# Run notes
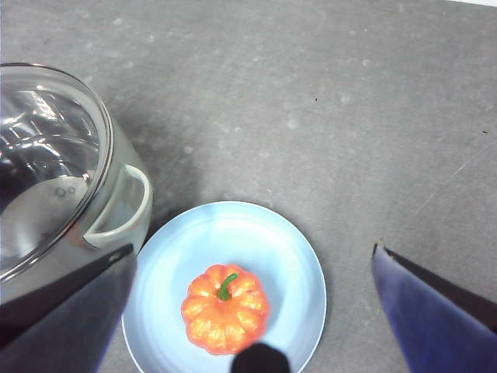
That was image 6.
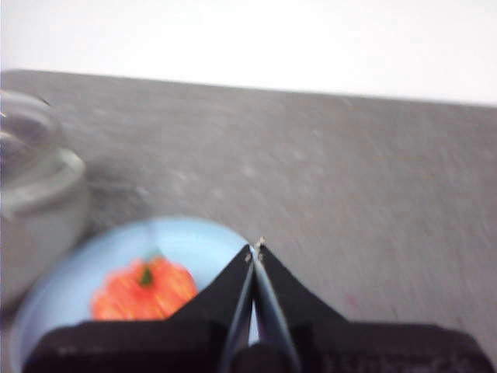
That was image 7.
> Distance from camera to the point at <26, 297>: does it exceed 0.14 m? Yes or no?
yes
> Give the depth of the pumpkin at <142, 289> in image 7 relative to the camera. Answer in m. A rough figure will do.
0.26 m
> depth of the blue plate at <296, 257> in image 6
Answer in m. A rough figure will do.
0.38 m
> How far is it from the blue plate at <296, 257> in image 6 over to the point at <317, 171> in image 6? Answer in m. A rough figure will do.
0.12 m
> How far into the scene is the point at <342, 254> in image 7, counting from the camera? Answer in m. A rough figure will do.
0.36 m
